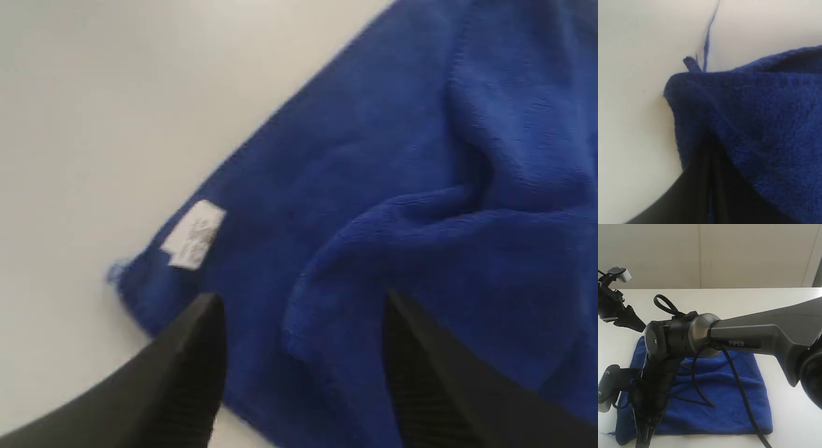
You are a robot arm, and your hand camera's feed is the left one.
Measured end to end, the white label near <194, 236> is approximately three centimetres.
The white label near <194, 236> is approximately two centimetres in width.
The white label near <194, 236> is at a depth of twenty centimetres.
